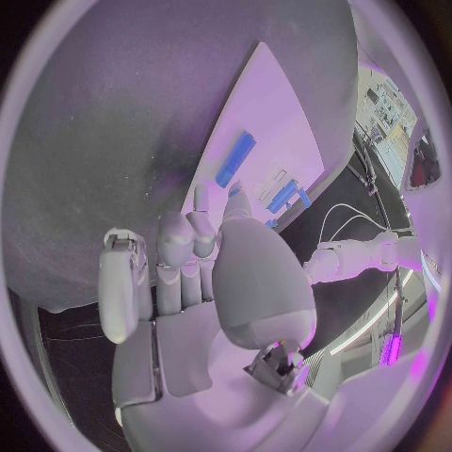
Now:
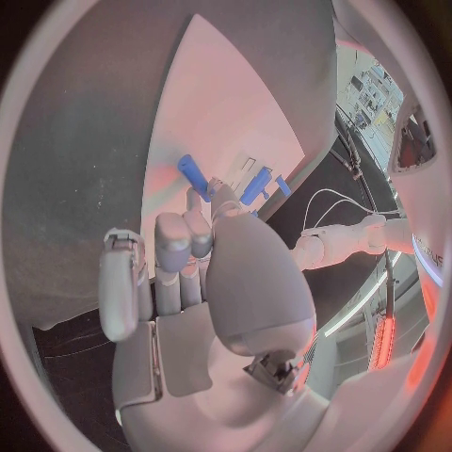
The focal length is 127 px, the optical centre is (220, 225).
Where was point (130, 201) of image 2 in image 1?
[175, 196]
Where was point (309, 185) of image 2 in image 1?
[326, 199]
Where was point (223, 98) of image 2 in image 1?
[269, 117]
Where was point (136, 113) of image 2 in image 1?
[199, 117]
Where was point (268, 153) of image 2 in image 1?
[295, 167]
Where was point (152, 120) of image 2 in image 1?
[211, 126]
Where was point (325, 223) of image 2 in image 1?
[340, 238]
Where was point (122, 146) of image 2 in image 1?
[181, 144]
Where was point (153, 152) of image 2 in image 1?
[207, 155]
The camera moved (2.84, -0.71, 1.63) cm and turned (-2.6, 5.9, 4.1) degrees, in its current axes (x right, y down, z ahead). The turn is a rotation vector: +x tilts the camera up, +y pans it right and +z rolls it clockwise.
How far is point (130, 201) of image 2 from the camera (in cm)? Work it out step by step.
Match in image 1: (175, 196)
Lens distortion: too large to triangulate
Depth by eye ~ 11.2 cm
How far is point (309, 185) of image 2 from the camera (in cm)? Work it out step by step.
Match in image 1: (326, 199)
Lens distortion: too large to triangulate
Depth by eye ~ 62.1 cm
